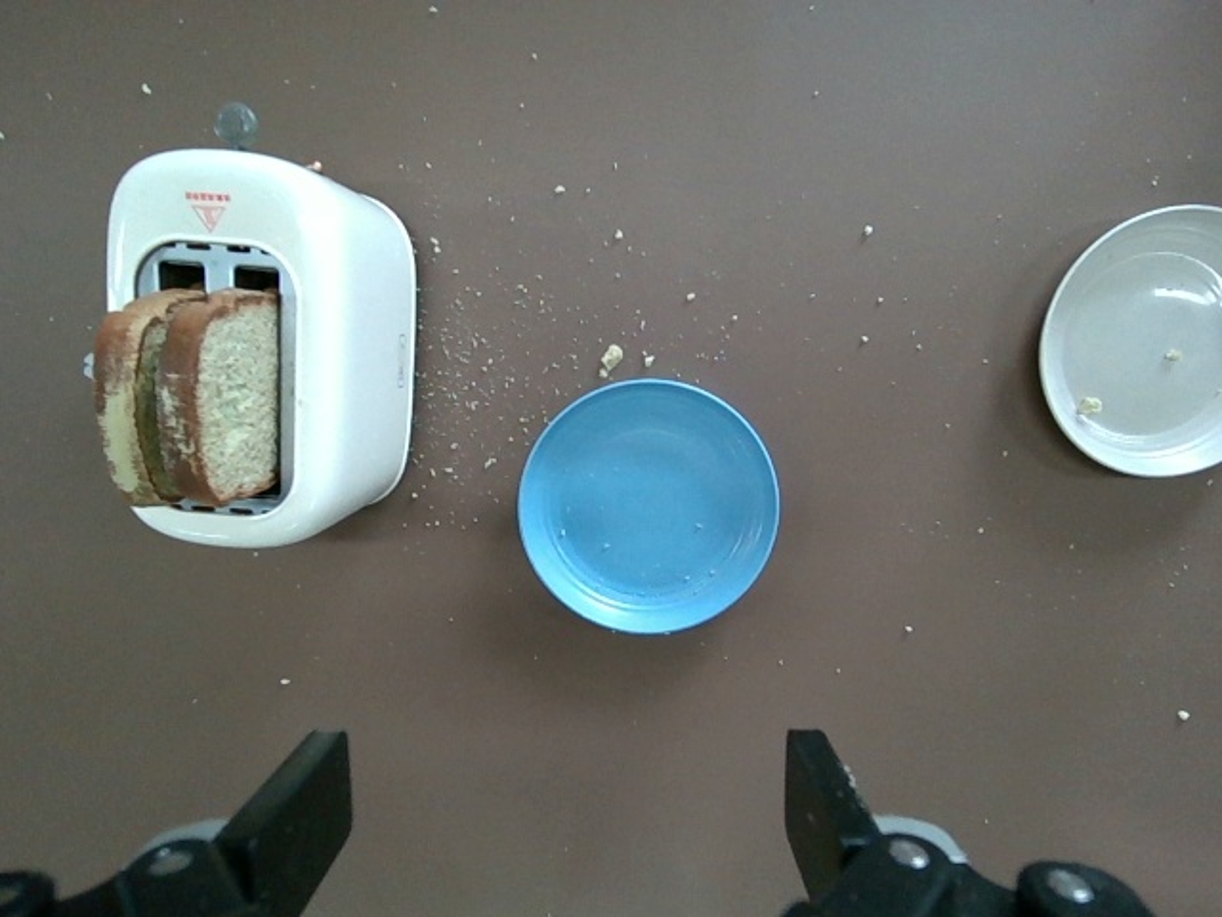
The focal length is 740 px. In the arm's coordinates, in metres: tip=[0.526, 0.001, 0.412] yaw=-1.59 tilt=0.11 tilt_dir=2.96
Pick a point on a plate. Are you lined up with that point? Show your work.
Plate: pixel (646, 495)
Spot straight below the gripper: (613, 442)
Gap right in the picture ~ 0.024 m
Gap up in the picture ~ -0.042 m
Picture right, in the arm's axes = (cos(yaw), sin(yaw)) = (cos(-1.59), sin(-1.59)) = (-0.019, -1.000)
Picture up, in the arm's axes = (-sin(yaw), cos(yaw)) = (1.000, -0.019)
Move = gap right * picture right + gap up * picture up = 0.024 * (-0.019, -1.000) + (-0.042) * (1.000, -0.019) = (-0.042, -0.023) m
New position = tip + move = (0.526, 0.001) + (-0.042, -0.023) = (0.484, -0.022) m
Distance to move = sqrt((-0.042)**2 + (-0.023)**2) = 0.048 m
Lined up (within 0.02 m)? 0.048 >= 0.02, so no
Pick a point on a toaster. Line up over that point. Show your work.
Toaster: pixel (201, 218)
Spot straight below the gripper: (613, 442)
Gap right in the picture ~ -0.213 m
Gap up in the picture ~ 0.152 m
Picture right, in the arm's axes = (cos(yaw), sin(yaw)) = (cos(-1.59), sin(-1.59)) = (-0.019, -1.000)
Picture up, in the arm's axes = (-sin(yaw), cos(yaw)) = (1.000, -0.019)
Move = gap right * picture right + gap up * picture up = -0.213 * (-0.019, -1.000) + 0.152 * (1.000, -0.019) = (0.156, 0.210) m
New position = tip + move = (0.526, 0.001) + (0.156, 0.210) = (0.682, 0.211) m
Distance to move = sqrt(0.156**2 + 0.210**2) = 0.262 m
Lined up to begin with (within 0.02 m)? 0.262 >= 0.02, so no
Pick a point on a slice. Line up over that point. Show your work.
Slice: pixel (218, 373)
Spot straight below the gripper: (613, 442)
Gap right in the picture ~ -0.184 m
Gap up in the picture ~ 0.072 m
Picture right, in the arm's axes = (cos(yaw), sin(yaw)) = (cos(-1.59), sin(-1.59)) = (-0.019, -1.000)
Picture up, in the arm's axes = (-sin(yaw), cos(yaw)) = (1.000, -0.019)
Move = gap right * picture right + gap up * picture up = -0.184 * (-0.019, -1.000) + 0.072 * (1.000, -0.019) = (0.075, 0.183) m
New position = tip + move = (0.526, 0.001) + (0.075, 0.183) = (0.601, 0.184) m
Distance to move = sqrt(0.075**2 + 0.183**2) = 0.198 m
Lined up to begin with (within 0.02 m)? 0.198 >= 0.02, so no
